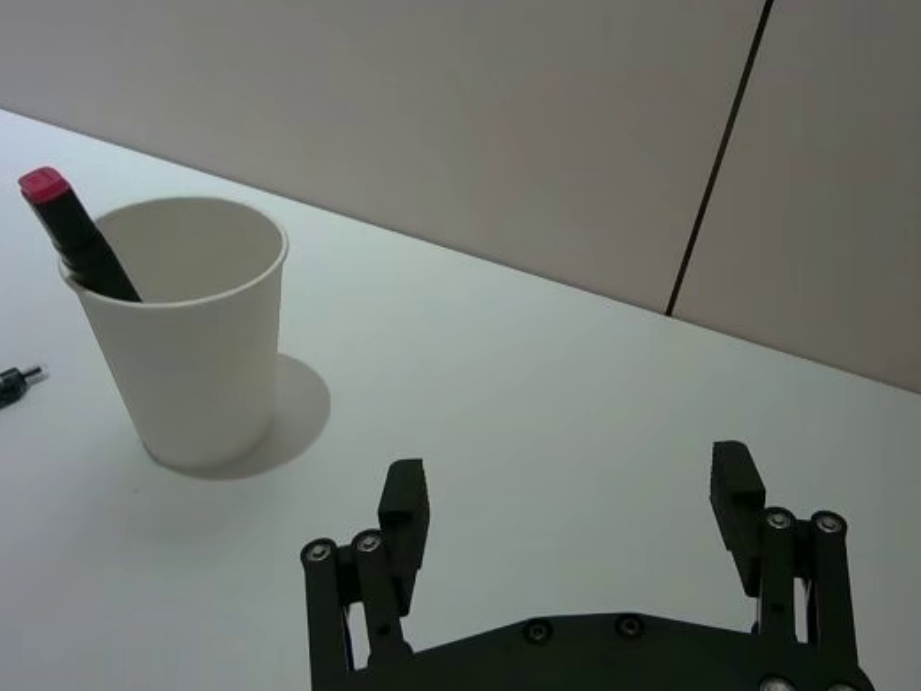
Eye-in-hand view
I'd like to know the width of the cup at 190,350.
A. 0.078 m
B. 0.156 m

A

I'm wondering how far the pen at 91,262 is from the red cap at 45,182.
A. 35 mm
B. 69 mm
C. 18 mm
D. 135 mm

A

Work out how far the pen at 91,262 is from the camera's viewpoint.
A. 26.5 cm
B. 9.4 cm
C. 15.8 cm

A

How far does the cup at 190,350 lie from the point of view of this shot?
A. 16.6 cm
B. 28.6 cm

B

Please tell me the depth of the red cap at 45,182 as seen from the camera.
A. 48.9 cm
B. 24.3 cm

B

